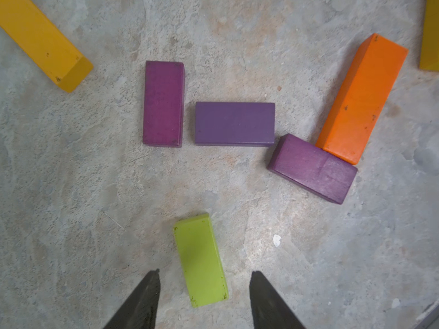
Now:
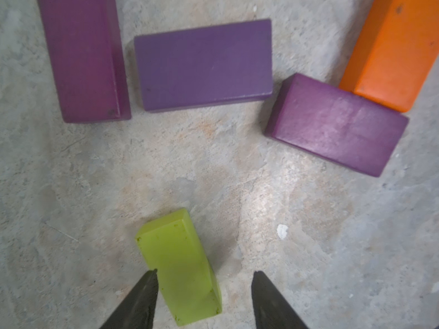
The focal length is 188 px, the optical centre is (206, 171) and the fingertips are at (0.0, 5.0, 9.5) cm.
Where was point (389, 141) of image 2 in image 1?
[346, 182]
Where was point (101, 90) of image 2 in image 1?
[170, 127]
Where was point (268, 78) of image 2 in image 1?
[272, 134]
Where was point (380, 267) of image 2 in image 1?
[350, 279]
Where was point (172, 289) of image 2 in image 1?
[192, 275]
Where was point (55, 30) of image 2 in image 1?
[151, 92]
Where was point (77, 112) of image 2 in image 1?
[152, 138]
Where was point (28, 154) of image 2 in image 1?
[106, 161]
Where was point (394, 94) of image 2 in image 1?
[347, 153]
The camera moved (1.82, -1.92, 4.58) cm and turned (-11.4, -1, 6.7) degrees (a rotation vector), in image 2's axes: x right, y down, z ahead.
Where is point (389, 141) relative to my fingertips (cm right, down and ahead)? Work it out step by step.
In image 1: (346, 182)
Lens distortion: small
Corrected for the turn = (346, 182) rotated by (11.4, 1, -6.7) degrees = (352, 127)
Disparity in x = 352 − 389 = -37 px
Pixels from centre = 352 − 206 = 146 px
Depth = (focal length × move right − pixels from centre × move ahead) / disparity = (188 × 1.82 − 146 × 4.58) / (-37) = (342.16 − 668.68) / (-37) = -326.52 / (-37) = 8.8 cm
Right of the camera = (x − centre x) × depth / focal length = (389 − 206) × 8.8 / 188 = 8.6 cm
Down from the camera = (y − centre y) × depth / focal length = (141 − 171) × 8.8 / 188 = -1.4 cm
From the fingertips = (right, down, depth) − fingertips = (8.6, -1.4, 8.8) − (0.0, 5.0, 9.5) = (8.6, -6.4, -0.7) cm
Would the fingertips close on that exact spot? no
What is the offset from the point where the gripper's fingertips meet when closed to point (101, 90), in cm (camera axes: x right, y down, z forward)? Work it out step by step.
In image 1: (170, 127)
Lens distortion: small
Corrected for the turn = (170, 127) rotated by (11.4, 1, -6.7) degrees = (164, 90)
Disparity in x = 164 − 101 = 63 px
Pixels from centre = 164 − 206 = -42 px
Depth = (focal length × move right − pixels from centre × move ahead) / disparity = (188 × 1.82 − (-42) × 4.58) / 63 = (342.16 − (-192.36)) / 63 = 534.52 / 63 = 8.5 cm
Right of the camera ≈ -4.7 cm
Down from the camera ≈ -3.5 cm
From the fingertips = (right, down, depth) − fingertips = (-4.7, -3.5, 8.5) − (0.0, 5.0, 9.5) = (-4.7, -8.5, -1.0) cm
Would the fingertips close on that exact spot? no
